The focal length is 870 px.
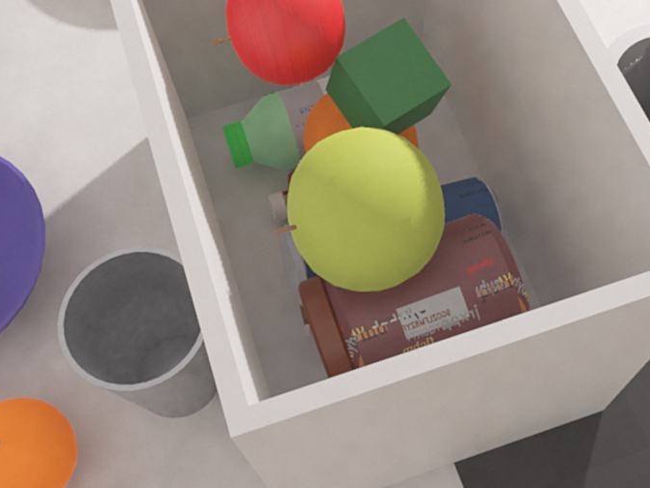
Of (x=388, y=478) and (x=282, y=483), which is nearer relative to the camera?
(x=282, y=483)

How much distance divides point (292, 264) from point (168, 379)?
4.28 inches

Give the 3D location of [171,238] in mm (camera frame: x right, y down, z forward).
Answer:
(-105, -4, 600)

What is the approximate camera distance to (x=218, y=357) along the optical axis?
0.328m

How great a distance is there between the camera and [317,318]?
453 mm

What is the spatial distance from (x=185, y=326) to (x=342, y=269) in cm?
17.9

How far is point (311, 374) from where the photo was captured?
54.8 centimetres

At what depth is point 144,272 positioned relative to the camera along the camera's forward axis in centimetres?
49.6

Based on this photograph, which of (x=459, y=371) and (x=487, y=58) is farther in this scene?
(x=487, y=58)

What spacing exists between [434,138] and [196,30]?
18.0 centimetres

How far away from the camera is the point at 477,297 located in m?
0.447

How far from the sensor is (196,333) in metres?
0.555

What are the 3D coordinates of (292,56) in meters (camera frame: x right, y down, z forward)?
(-0.016, -0.094, 0.440)

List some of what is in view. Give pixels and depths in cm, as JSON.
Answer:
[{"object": "block", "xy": [387, 80], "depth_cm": 45.9}, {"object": "jar", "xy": [421, 304], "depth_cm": 44.7}, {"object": "cup", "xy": [138, 332], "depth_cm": 54.3}]

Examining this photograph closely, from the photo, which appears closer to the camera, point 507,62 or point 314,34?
point 314,34

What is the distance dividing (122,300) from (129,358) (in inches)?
2.00

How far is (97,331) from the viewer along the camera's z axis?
1.643 ft

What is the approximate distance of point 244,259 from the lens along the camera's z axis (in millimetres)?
584
